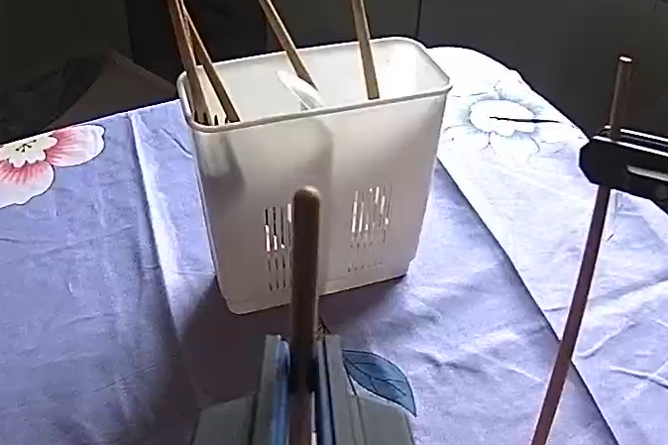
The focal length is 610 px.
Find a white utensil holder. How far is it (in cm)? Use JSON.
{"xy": [366, 154], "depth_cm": 33.0}
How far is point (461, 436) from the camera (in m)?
0.33
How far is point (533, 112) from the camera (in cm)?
57.4
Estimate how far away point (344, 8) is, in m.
1.18
